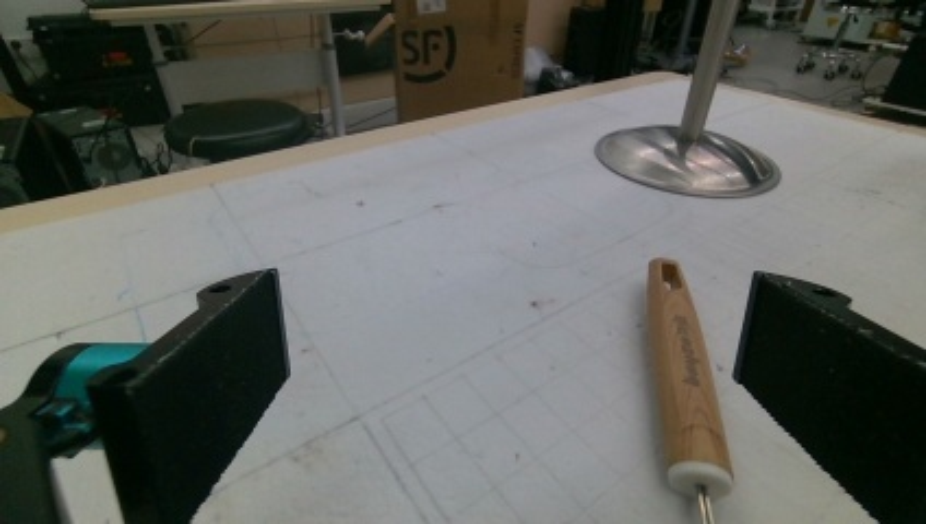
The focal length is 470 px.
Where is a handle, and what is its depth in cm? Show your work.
Location: (693, 424)
Edges: (657, 381), (711, 374)
Apparent size = √((711 − 657)² + (381 − 374)²) = 54 px
Real size ≈ 2.1 cm
Distance = focal length × real size / apparent size = 470 × 2.1 / 54 = 18.3 cm
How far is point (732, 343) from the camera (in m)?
0.224
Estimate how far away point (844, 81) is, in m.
3.103
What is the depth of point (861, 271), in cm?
27.4
